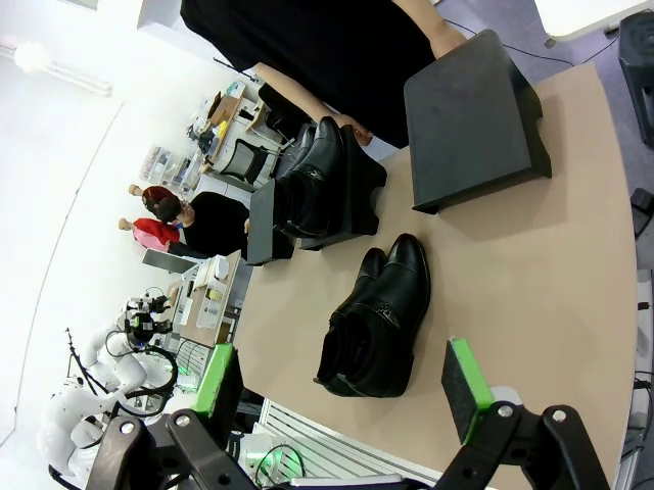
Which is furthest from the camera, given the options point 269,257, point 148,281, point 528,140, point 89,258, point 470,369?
point 148,281

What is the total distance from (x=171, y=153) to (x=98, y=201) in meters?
1.596

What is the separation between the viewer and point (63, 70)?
4286 millimetres

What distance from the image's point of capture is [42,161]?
4273mm

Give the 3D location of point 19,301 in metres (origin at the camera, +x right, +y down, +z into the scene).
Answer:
(-4.175, 0.663, 3.692)

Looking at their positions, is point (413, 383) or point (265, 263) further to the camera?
point (265, 263)

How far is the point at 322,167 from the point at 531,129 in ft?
1.408

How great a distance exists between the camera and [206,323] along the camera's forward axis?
2.114 m

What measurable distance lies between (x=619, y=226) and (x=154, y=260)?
3.012m

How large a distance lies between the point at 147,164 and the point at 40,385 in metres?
3.871

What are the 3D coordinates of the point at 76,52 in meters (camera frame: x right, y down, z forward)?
(-3.836, -3.041, 4.047)

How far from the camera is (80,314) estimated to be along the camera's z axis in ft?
14.061

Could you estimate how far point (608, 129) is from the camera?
366mm

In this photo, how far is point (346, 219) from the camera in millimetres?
736

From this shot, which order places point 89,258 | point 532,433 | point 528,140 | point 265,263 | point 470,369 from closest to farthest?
1. point 532,433
2. point 470,369
3. point 528,140
4. point 265,263
5. point 89,258

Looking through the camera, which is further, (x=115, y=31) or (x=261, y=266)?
(x=115, y=31)

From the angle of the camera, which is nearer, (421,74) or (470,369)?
(470,369)

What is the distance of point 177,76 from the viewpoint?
491.4 centimetres

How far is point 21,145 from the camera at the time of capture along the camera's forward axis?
13.276 ft

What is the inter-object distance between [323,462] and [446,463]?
1.672 feet

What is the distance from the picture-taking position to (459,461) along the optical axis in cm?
7.9

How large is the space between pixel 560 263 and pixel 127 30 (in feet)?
18.423

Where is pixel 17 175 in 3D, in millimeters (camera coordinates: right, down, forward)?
(-4602, -1149, 3965)
